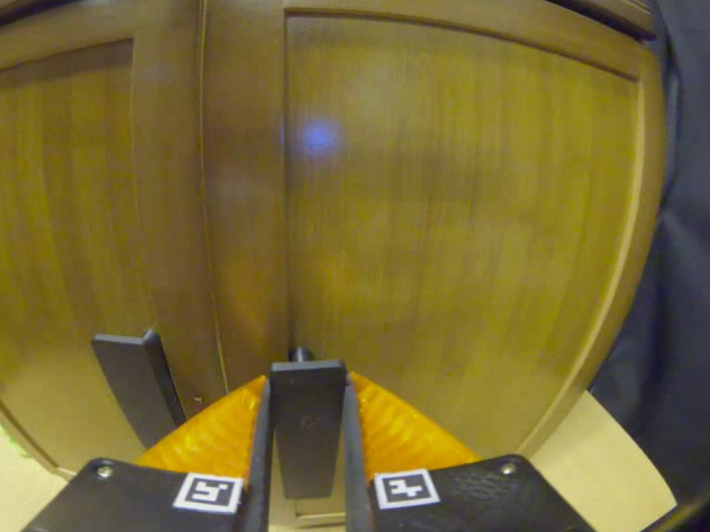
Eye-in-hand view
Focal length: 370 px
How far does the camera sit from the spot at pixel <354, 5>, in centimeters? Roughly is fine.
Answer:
10 centimeters
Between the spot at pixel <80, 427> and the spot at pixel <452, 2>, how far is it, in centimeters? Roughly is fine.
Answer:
36 centimeters
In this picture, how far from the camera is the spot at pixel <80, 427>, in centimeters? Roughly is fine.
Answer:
18 centimeters
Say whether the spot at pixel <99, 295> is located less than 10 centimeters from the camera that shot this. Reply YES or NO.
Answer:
NO
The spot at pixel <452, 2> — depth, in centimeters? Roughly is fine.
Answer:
11 centimeters
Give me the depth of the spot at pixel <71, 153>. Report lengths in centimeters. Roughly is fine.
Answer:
11 centimeters
